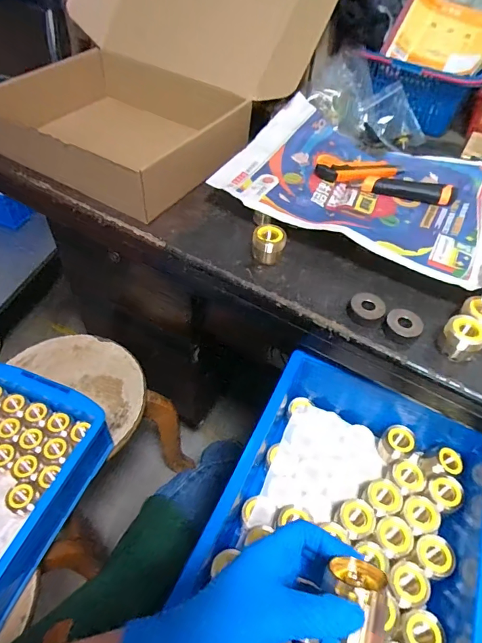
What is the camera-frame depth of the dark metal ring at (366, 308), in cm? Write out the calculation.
Opposite edges: (346, 308), (386, 308)
Physical size parallel to the image plane ≈ 4.6 cm
Size in the image = 386 - 346 = 40 px
Focal length ≈ 420 px
Depth = focal length · physical size / size in the image = 420 · 4.6 / 40 = 48.3 cm
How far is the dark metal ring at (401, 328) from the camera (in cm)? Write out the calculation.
Opposite edges: (383, 326), (424, 326)
Physical size parallel to the image plane ≈ 4.6 cm
Size in the image = 424 - 383 = 41 px
Depth = focal length · physical size / size in the image = 420 · 4.6 / 41 = 47.1 cm
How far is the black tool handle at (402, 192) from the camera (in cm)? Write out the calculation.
Opposite edges: (360, 185), (455, 196)
Physical size parallel to the image plane ≈ 13.8 cm
Size in the image = √((455 - 360)² + (196 - 185)²) = 96 px
Depth = focal length · physical size / size in the image = 420 · 13.8 / 96 = 60.4 cm
